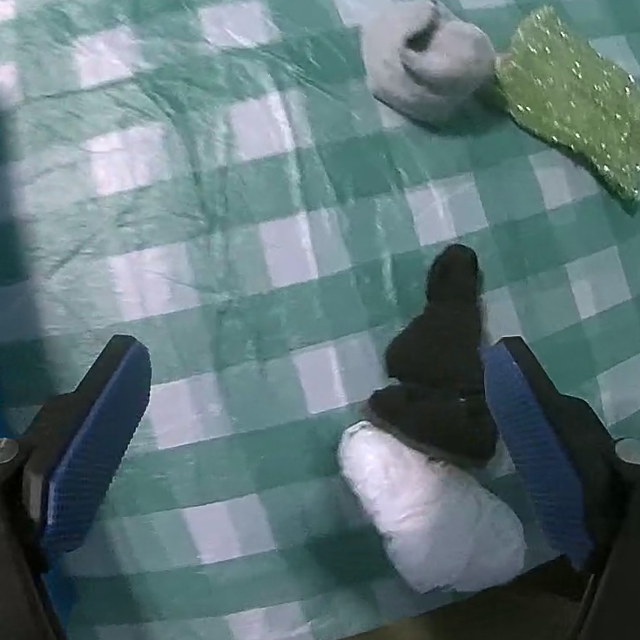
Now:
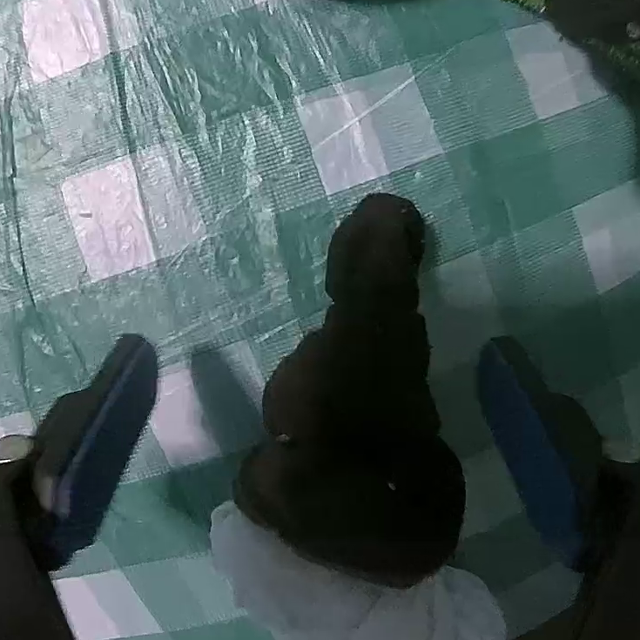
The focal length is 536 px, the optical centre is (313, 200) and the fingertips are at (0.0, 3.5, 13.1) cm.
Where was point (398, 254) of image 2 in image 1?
[468, 278]
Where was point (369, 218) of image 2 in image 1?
[452, 257]
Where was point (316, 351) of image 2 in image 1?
[418, 329]
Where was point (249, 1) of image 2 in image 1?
[380, 126]
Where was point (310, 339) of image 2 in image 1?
[414, 323]
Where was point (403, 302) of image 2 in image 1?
[470, 305]
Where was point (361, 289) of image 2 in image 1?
[446, 295]
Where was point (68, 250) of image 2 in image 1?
[259, 267]
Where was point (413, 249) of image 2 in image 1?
[475, 277]
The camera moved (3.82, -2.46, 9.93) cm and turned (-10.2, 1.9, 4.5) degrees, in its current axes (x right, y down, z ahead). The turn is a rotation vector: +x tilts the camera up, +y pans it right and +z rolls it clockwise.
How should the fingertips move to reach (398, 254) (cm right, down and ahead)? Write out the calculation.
Same point in image 1: (468, 278)
Lens distortion: small
Corrected for the turn = (468, 278) rotated by (10.2, -1.9, -4.5) degrees = (450, 170)
Disparity in y = 170 - 254 = -84 px
Pixels from centre = 170 - 200 = -30 px
Depth = (focal length * move down - pixels from centre * move ahead) / disparity = (536 * (-2.46) - (-30) * 9.93) / (-84) = (-1318.56 - (-297.9)) / (-84) = -1020.66 / (-84) = 12.2 cm
Right of the camera = (x - centre x) * depth / focal length = (398 - 313) * 12.2 / 536 = 1.9 cm
Down from the camera = (y - centre y) * depth / focal length = (254 - 200) * 12.2 / 536 = 1.2 cm
From the fingertips = (right, down, depth) - fingertips = (1.9, 1.2, 12.2) - (0.0, 3.5, 13.1) = (1.9, -2.3, -0.9) cm
If I closed now, would that point be between the fingertips? no
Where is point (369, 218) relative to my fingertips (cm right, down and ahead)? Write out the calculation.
Same point in image 1: (452, 257)
Lens distortion: small
Corrected for the turn = (452, 257) rotated by (10.2, -1.9, -4.5) degrees = (433, 151)
Disparity in y = 151 - 218 = -67 px
Pixels from centre = 151 - 200 = -49 px
Depth = (focal length * move down - pixels from centre * move ahead) / disparity = (536 * (-2.46) - (-49) * 9.93) / (-67) = (-1318.56 - (-486.57)) / (-67) = -831.99 / (-67) = 12.4 cm
Right of the camera = (x - centre x) * depth / focal length = (369 - 313) * 12.4 / 536 = 1.3 cm
Down from the camera = (y - centre y) * depth / focal length = (218 - 200) * 12.4 / 536 = 0.4 cm
From the fingertips = (right, down, depth) - fingertips = (1.3, 0.4, 12.4) - (0.0, 3.5, 13.1) = (1.3, -3.1, -0.7) cm
If I closed now, would that point be between the fingertips? no
